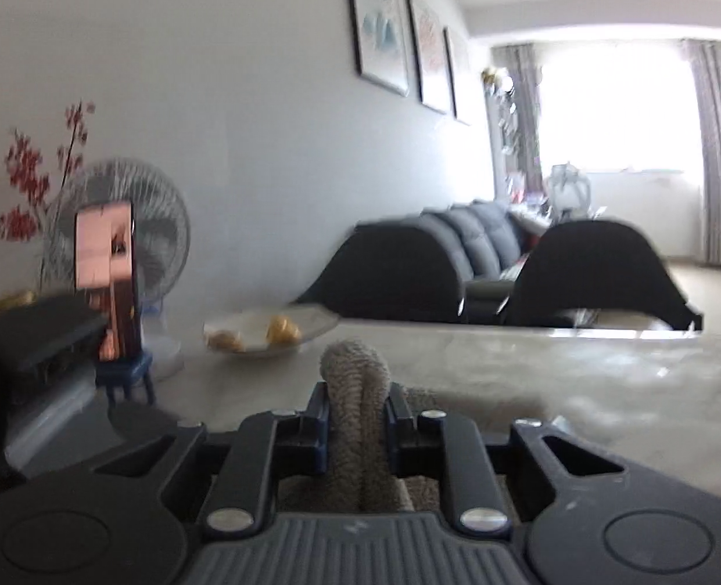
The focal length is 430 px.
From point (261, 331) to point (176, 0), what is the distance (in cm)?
81.4

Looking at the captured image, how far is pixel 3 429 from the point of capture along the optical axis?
0.114 metres

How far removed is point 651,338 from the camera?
0.407 m

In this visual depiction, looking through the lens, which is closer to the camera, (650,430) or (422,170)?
(650,430)

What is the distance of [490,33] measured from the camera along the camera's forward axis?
324.4 centimetres

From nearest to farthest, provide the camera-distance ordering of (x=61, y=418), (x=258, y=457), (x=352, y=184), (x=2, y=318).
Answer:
(x=258, y=457) < (x=2, y=318) < (x=61, y=418) < (x=352, y=184)

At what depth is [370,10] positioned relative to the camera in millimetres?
1586

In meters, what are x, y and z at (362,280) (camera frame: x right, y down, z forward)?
(0.005, -0.034, 1.152)

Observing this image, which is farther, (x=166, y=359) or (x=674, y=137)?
(x=674, y=137)

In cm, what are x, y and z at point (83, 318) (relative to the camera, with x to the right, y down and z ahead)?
(-12.1, 1.1, 16.1)

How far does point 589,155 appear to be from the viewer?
384.6 centimetres

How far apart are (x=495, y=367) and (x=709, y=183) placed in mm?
4546

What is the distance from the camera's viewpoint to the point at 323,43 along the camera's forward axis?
1.325 metres

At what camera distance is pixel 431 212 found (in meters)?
2.049

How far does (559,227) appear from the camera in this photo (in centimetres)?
97.7

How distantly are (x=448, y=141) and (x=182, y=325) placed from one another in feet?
7.420

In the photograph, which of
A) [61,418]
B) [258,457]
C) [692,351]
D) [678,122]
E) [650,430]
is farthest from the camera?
[678,122]

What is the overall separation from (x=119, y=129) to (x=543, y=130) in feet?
14.020

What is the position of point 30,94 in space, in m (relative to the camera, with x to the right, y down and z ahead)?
(-0.548, -0.331, 0.503)

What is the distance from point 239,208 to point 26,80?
24.70 inches

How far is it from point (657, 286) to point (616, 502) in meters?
1.095

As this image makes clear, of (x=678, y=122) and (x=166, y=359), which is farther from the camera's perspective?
(x=678, y=122)

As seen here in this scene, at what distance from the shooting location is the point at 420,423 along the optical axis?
9.3cm
